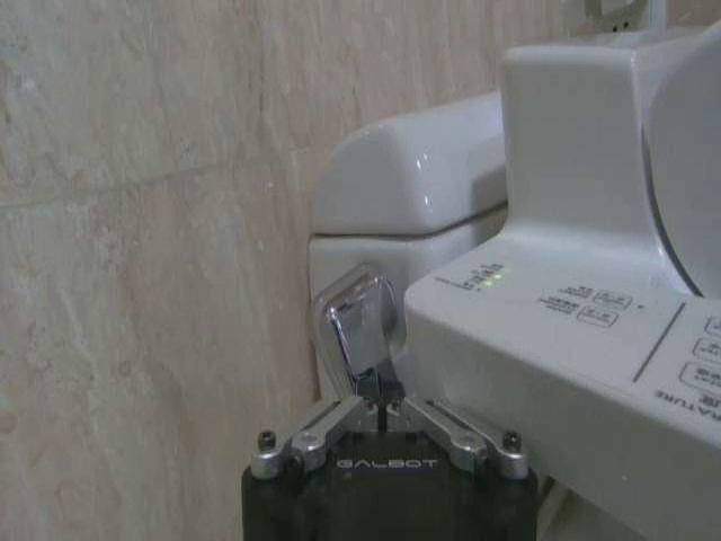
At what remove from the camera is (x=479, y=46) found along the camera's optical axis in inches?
22.40

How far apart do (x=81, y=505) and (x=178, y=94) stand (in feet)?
0.875

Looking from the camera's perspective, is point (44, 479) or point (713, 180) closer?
point (713, 180)

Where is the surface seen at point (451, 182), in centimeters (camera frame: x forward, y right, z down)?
(26.4, 6.5, -5.1)

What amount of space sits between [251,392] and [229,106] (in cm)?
21.5

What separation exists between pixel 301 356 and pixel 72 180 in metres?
0.235

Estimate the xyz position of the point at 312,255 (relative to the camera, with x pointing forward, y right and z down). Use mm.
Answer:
(376, -50, -16)

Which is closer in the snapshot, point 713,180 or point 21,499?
point 713,180

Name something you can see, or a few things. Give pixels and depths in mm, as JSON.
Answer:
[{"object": "shiny chrome flush lever", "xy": [358, 331], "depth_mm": 269}, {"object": "white side control panel", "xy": [562, 361], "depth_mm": 124}]

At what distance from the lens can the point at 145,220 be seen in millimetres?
315

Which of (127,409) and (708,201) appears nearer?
(708,201)

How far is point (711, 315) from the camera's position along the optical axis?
131mm

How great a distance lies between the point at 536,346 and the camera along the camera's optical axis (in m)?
0.132

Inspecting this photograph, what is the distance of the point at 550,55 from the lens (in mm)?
189

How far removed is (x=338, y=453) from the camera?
0.428 ft

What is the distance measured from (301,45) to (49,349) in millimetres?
312

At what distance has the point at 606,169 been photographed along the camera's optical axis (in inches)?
7.12

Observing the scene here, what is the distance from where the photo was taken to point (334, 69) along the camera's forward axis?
42.1 cm
